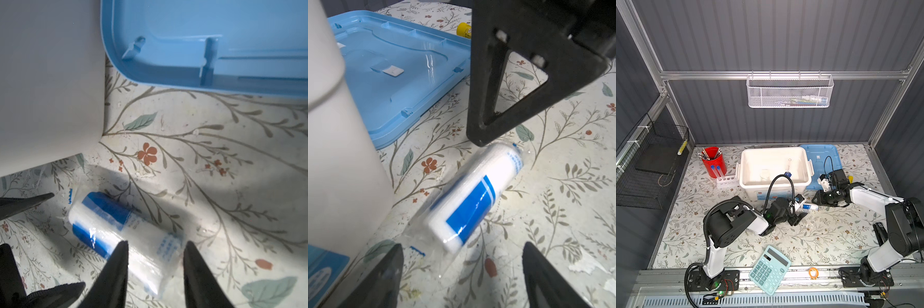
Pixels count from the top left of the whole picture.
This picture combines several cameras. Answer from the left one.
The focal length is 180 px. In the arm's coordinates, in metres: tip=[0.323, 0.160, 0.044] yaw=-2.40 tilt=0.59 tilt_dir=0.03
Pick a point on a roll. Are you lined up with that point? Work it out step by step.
Roll: pixel (109, 222)
Going straight down, the gripper lands at: (176, 221)
Error right in the picture ≈ -0.040 m
Error up in the picture ≈ 0.000 m
Picture right, in the arm's axes = (cos(yaw), sin(yaw)) = (cos(-2.40), sin(-2.40)) = (-0.737, -0.675)
Picture up, in the arm's axes = (-sin(yaw), cos(yaw)) = (0.675, -0.737)
Move = error right × picture right + error up × picture up = -0.040 × (-0.737, -0.675) + 0.000 × (0.675, -0.737) = (0.029, 0.027) m
New position = tip + move = (0.323, 0.160) + (0.029, 0.027) = (0.352, 0.187) m
Length of the move = √(0.029² + 0.027²) = 0.040 m
Lined up (within 0.02 m)? 0.040 ≥ 0.02, so no
